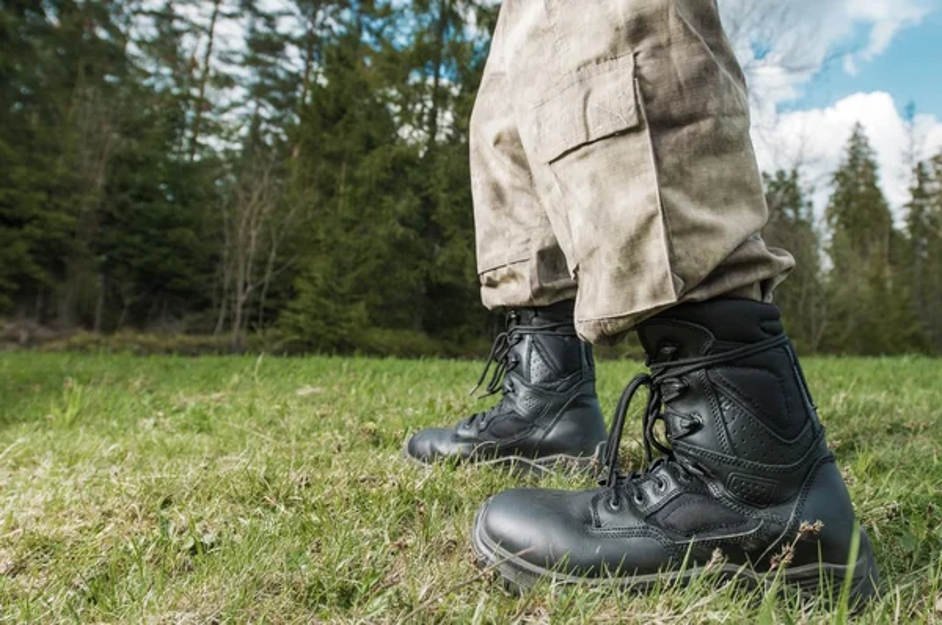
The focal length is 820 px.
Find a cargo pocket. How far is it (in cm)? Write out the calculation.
Location: (606, 190)
Edge pixels: (581, 71), (631, 313)
Size in pixels = √((631 - 581)² + (313 - 71)²) = 247 px
Actual size ≈ 19.1 cm
Distance from the camera = focal length × actual size / size in pixels = 820 × 19.1 / 247 = 63.4 cm
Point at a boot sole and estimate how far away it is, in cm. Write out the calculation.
Location: (642, 583)
Edge pixels: (476, 561), (878, 583)
Size in pixels = √((878 - 476)² + (583 - 561)²) = 403 px
Actual size ≈ 30.3 cm
Distance from the camera = focal length × actual size / size in pixels = 820 × 30.3 / 403 = 61.7 cm
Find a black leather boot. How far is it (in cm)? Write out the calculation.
Location: (702, 476)
Edge pixels: (482, 561), (818, 426)
Size in pixels = √((818 - 482)² + (561 - 426)²) = 362 px
Actual size ≈ 28.0 cm
Distance from the camera = focal length × actual size / size in pixels = 820 × 28.0 / 362 = 63.4 cm
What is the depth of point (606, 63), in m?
0.640
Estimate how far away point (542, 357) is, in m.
0.917
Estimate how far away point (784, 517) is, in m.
0.627
